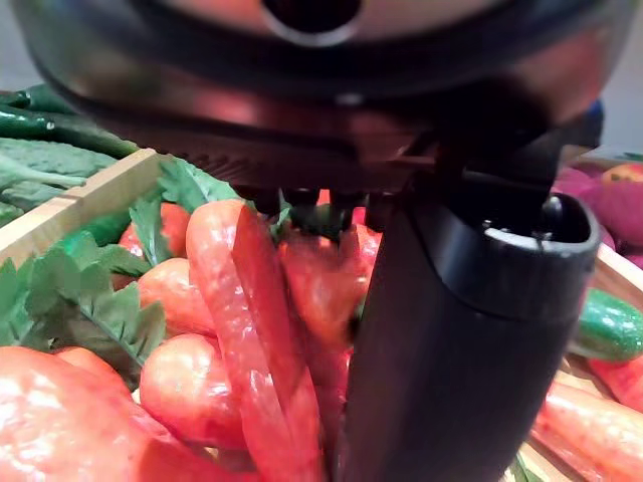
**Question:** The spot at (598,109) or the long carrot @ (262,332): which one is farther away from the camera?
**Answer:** The long carrot @ (262,332) lies farther out.

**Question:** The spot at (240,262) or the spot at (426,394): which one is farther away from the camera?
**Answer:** The spot at (240,262) lies farther out.

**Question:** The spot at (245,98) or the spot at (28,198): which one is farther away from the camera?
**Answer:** The spot at (28,198) lies farther out.

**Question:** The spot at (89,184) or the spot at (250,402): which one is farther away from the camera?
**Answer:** The spot at (89,184) lies farther out.

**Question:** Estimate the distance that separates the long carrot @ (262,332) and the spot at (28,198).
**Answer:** 24.6 cm

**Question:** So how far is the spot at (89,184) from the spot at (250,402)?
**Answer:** Close to 22.7 cm.

